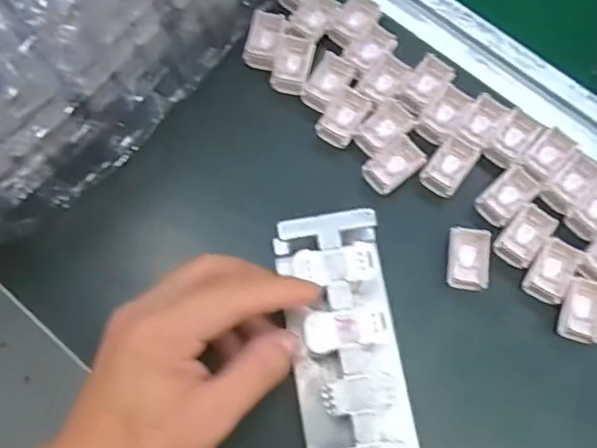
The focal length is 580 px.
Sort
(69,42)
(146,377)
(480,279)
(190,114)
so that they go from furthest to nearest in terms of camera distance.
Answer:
(190,114), (480,279), (69,42), (146,377)

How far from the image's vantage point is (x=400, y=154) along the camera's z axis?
36.7cm

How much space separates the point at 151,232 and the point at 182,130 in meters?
0.073

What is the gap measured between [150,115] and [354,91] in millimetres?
129

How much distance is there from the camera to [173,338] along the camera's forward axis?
252mm

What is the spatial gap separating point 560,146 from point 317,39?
0.552 ft

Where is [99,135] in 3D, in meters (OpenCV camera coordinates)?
(-0.119, -0.053, 0.348)

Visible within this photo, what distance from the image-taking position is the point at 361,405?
286 mm

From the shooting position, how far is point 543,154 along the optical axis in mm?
365

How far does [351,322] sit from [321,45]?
0.194 metres

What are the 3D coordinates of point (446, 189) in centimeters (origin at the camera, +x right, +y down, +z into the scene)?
(8.9, -2.1, 35.6)

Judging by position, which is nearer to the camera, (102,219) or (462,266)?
(462,266)

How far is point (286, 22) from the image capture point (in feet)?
1.267

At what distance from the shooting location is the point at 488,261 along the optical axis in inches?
13.48

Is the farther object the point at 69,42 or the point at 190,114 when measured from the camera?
the point at 190,114

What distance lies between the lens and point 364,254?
307 millimetres

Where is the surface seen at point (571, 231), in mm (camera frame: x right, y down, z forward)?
(164, 5, 353)

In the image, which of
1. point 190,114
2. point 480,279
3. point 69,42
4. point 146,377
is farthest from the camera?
point 190,114

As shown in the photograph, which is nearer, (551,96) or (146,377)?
(146,377)

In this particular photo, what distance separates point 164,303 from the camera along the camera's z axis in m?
0.260

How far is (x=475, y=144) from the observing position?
0.365 meters

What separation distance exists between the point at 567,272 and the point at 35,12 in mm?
313

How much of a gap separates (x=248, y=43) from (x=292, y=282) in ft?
0.591
